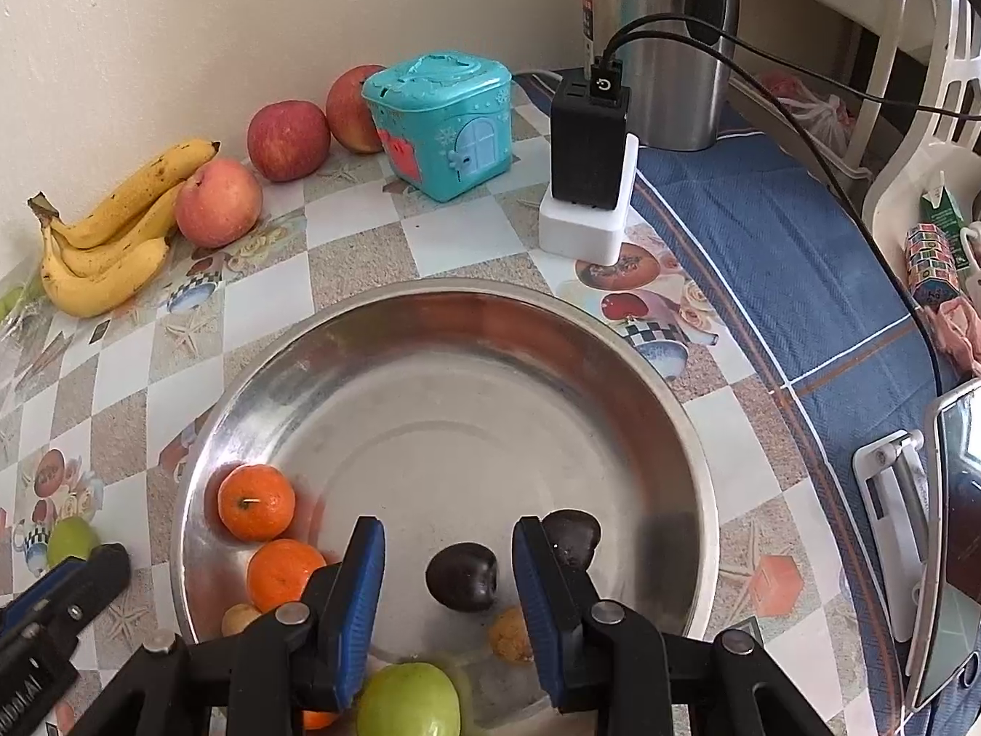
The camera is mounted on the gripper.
Operator: Robot gripper fingers open to 1.3cm: is the small dark fruit located at [465, 570] too wide to fit between them?
Robot: Yes
Operator: As seen in the frame, should the shiny round metal tray located at [448, 409] be carried up or down to reach the small dark fruit located at [465, 570]?
Robot: Down
Operator: If the shiny round metal tray located at [448, 409] is the reference, is the green apple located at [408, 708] farther from the camera or closer?
Robot: Closer
